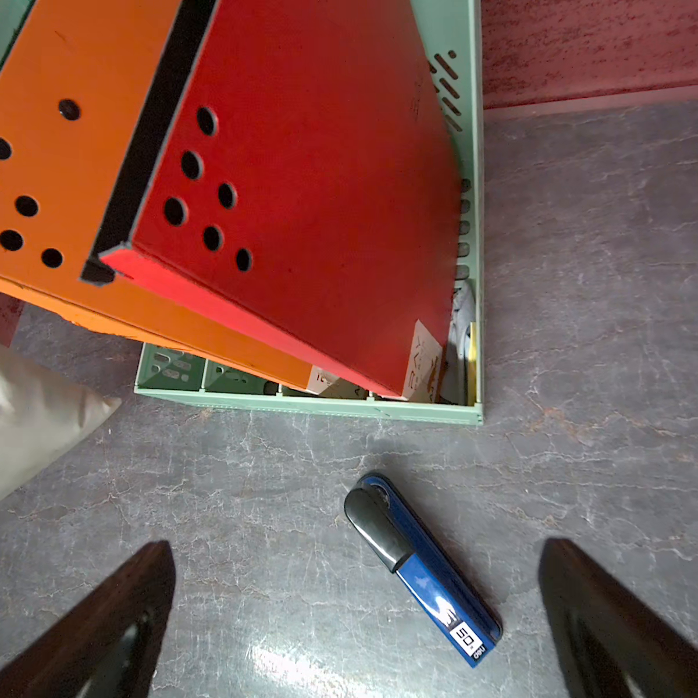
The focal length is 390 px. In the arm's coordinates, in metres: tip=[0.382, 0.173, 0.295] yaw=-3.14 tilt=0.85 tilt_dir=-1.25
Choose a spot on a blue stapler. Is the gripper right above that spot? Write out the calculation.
Blue stapler: pixel (383, 517)
Going straight down, the gripper lands at: (459, 509)
Gap right in the picture ≈ -0.054 m
Gap up in the picture ≈ -0.005 m
Picture right, in the arm's axes = (cos(yaw), sin(yaw)) = (cos(-3.14), sin(-3.14)) = (-1.000, -0.002)
Picture up, in the arm's axes = (-sin(yaw), cos(yaw)) = (0.002, -1.000)
Move = gap right × picture right + gap up × picture up = -0.054 × (-1.000, -0.002) + (-0.005) × (0.002, -1.000) = (0.054, 0.005) m
Target = tip + move = (0.382, 0.173) + (0.054, 0.005) = (0.436, 0.178) m
Length of the move = √(0.054² + 0.005²) = 0.054 m
Lined up (within 0.02 m)? 0.054 ≥ 0.02, so no
